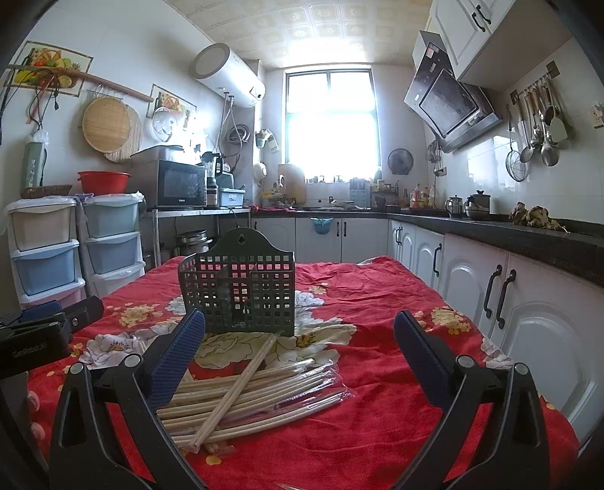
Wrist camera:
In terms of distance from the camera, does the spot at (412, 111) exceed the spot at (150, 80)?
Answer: Yes.
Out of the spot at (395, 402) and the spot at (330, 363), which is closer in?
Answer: spot at (395, 402)
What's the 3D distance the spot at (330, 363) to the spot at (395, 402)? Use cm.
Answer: 10.1
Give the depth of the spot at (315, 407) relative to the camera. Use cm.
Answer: 19.1
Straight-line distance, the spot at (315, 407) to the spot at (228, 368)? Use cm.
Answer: 12.0
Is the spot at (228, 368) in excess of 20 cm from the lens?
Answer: Yes.
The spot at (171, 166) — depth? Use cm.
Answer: 110.3
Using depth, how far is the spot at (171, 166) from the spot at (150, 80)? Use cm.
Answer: 85.8
